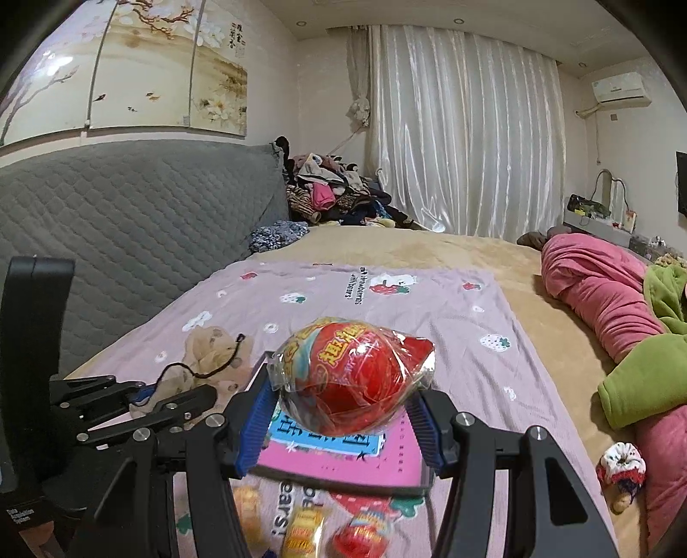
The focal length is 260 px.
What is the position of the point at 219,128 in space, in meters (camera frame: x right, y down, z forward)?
(-0.718, -1.015, 1.190)

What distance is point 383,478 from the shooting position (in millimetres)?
280

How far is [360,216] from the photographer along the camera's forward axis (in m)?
1.813

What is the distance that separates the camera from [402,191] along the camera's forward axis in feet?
7.403

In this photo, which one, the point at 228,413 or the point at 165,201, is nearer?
the point at 228,413

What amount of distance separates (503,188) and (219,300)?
2669mm

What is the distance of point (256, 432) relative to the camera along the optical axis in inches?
3.12

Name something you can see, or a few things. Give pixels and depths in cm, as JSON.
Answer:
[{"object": "wrapped toy egg", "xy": [352, 378], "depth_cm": 8.6}]

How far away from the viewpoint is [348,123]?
2216mm

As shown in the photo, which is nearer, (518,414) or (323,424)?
(323,424)

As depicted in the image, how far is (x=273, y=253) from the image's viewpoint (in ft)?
3.834

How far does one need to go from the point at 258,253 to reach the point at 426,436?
1.234 m

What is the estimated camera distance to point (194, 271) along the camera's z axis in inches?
34.95

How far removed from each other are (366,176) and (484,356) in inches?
92.78

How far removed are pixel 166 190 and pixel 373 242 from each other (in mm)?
962

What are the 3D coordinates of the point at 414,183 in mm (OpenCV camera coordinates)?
(680, -1074, 2205)

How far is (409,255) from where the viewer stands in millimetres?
1080

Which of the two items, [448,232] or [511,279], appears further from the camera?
[448,232]
